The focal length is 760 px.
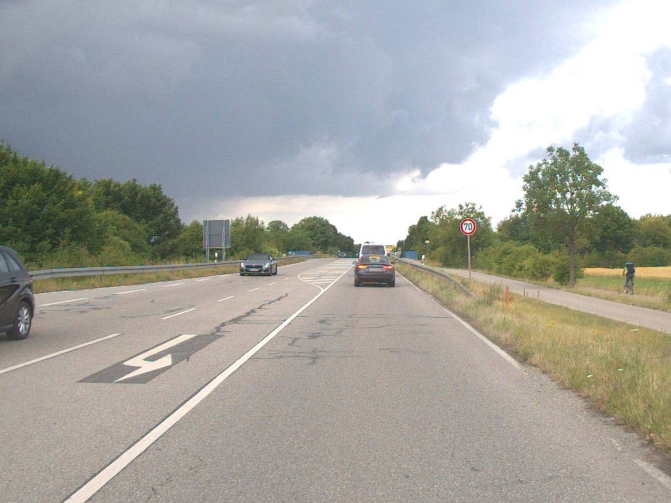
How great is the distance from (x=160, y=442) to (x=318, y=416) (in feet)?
5.11

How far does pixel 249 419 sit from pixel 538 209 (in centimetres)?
2997

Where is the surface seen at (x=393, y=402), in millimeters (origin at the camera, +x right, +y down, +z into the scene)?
(596, 1484, 7796)

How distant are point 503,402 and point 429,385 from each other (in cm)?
112

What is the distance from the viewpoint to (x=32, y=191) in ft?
133

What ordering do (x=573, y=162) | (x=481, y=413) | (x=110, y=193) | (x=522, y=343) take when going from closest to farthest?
1. (x=481, y=413)
2. (x=522, y=343)
3. (x=573, y=162)
4. (x=110, y=193)

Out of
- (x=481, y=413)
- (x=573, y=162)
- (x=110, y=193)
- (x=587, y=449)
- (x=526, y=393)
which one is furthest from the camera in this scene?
(x=110, y=193)

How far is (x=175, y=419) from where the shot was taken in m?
7.03

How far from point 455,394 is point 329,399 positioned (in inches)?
55.1

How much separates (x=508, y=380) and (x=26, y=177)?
124 feet

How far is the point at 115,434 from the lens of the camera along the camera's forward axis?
6.40 metres

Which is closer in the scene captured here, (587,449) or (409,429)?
(587,449)

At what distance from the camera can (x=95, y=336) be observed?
13694mm

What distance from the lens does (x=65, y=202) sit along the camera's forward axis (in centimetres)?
4279

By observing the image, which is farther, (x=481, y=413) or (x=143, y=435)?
(x=481, y=413)

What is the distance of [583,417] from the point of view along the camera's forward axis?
6973 mm

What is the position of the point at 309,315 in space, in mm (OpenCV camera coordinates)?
(-622, 1446, 18052)

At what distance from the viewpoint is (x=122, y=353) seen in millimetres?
11404

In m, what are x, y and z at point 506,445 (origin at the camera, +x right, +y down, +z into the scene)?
(1.38, 1.49, 6.04)

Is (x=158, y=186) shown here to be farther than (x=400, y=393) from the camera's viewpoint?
Yes

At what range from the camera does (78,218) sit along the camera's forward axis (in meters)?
42.9

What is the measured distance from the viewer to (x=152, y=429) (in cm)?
671

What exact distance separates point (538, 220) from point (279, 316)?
20.5 meters
